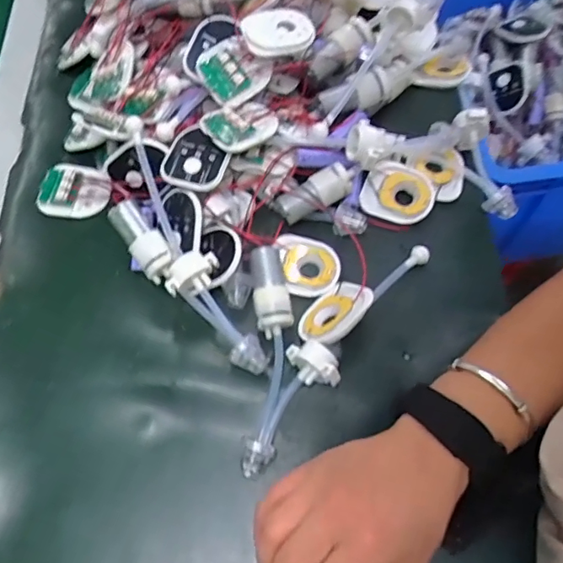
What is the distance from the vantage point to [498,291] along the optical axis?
1.292 feet

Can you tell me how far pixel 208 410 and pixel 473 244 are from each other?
24.1 cm

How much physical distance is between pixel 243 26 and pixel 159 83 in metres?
0.084

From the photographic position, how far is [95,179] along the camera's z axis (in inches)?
17.55

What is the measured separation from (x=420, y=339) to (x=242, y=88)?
0.243 m

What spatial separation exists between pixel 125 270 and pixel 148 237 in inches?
1.90

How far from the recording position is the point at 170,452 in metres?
0.354

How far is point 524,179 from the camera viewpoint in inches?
20.17

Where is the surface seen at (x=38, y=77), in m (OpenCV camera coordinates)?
(-0.235, -0.198, 0.500)

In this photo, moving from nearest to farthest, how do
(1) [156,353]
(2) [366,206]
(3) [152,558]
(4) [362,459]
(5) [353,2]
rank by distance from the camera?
1. (4) [362,459]
2. (3) [152,558]
3. (1) [156,353]
4. (2) [366,206]
5. (5) [353,2]

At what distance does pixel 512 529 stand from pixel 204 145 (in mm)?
336

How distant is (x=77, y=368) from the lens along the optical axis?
0.381 meters

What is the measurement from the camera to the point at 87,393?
37.0 cm

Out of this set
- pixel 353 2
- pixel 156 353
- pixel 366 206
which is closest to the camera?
pixel 156 353

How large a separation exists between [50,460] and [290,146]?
28.9 cm

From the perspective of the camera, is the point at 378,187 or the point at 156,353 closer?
the point at 156,353

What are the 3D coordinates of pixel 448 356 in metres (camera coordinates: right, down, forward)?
(0.123, 0.055, 0.381)

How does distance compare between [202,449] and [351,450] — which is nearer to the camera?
[351,450]

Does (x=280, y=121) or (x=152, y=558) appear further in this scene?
(x=280, y=121)

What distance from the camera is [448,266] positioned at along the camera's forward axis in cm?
40.4

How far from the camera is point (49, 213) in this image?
0.437 metres

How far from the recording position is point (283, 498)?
11.19 inches

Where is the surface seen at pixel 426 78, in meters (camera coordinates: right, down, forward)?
(0.136, -0.190, 0.487)
